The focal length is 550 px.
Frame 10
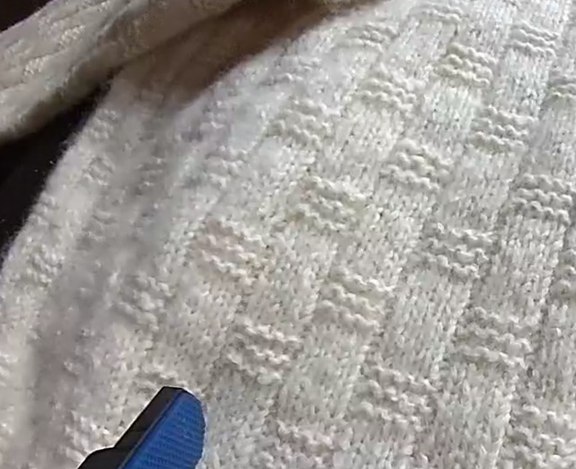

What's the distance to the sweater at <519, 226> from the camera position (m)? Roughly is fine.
0.12
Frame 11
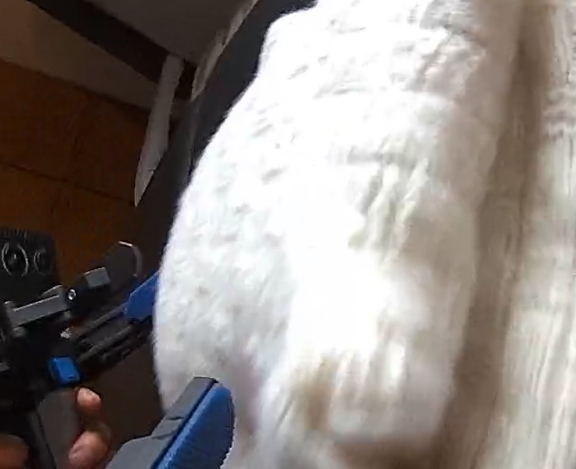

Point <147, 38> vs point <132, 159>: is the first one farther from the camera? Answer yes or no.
no
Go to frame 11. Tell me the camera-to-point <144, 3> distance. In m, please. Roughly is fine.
1.34
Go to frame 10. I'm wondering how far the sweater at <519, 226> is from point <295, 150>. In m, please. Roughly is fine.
0.06
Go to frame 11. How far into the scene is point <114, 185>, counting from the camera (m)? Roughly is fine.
1.74
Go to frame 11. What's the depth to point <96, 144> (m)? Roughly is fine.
1.78
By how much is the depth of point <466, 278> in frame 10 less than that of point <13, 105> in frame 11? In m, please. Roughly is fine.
1.56
